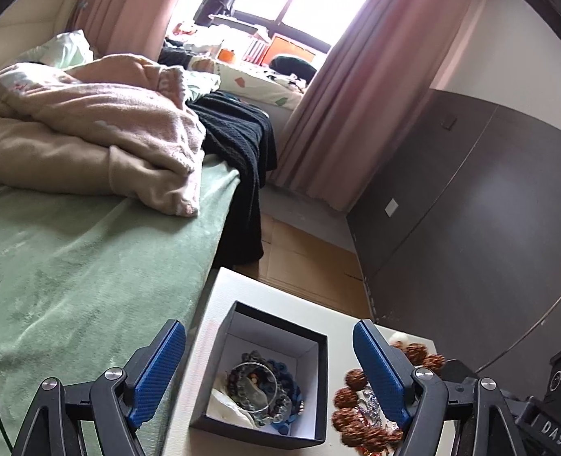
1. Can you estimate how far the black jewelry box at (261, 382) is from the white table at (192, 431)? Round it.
8 cm
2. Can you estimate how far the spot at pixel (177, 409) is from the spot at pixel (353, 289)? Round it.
115 cm
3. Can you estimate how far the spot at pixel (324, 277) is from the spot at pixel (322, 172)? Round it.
73 cm
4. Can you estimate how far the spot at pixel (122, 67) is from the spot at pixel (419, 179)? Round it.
133 cm
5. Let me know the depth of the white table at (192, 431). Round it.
15 cm
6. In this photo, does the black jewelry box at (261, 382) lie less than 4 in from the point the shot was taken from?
no
